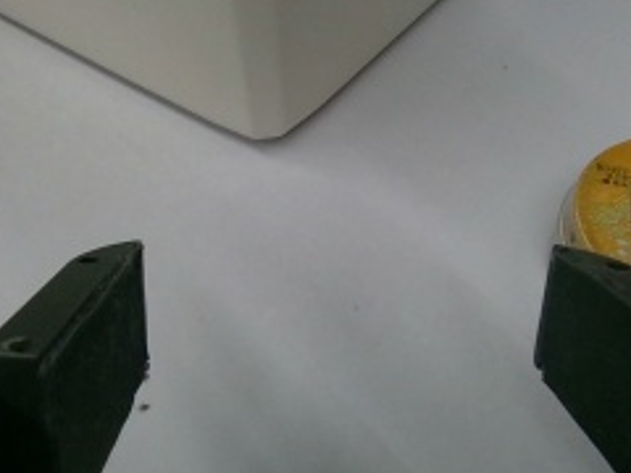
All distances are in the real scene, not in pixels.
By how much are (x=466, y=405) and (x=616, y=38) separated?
0.173 meters

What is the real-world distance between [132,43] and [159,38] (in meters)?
0.017

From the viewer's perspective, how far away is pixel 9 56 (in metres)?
0.233

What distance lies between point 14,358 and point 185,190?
13.1 centimetres

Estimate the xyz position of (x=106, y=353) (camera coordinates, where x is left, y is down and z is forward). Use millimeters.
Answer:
(30, 17, 79)

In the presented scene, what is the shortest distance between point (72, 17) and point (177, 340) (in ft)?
0.435

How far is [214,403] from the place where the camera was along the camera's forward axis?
145 millimetres

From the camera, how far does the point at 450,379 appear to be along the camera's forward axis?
0.148 meters

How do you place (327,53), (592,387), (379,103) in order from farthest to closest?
(379,103)
(327,53)
(592,387)

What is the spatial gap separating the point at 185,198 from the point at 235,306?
4.5 cm

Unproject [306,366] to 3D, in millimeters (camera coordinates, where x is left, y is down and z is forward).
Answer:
(3, 34, 151)

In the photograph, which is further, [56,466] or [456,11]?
[456,11]

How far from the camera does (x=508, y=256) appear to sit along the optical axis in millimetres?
171

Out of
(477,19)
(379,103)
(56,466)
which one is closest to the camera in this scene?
(56,466)

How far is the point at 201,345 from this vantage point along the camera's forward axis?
0.155 metres

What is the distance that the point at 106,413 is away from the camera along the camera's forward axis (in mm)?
79

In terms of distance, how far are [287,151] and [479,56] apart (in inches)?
3.54

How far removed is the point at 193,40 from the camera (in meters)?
0.171

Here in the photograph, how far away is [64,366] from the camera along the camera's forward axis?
0.066 metres

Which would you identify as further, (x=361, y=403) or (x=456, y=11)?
(x=456, y=11)

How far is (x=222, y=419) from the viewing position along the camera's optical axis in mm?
142

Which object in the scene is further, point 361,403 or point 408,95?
point 408,95

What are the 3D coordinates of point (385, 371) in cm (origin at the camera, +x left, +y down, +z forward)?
(-1.8, 3.5, 15.0)
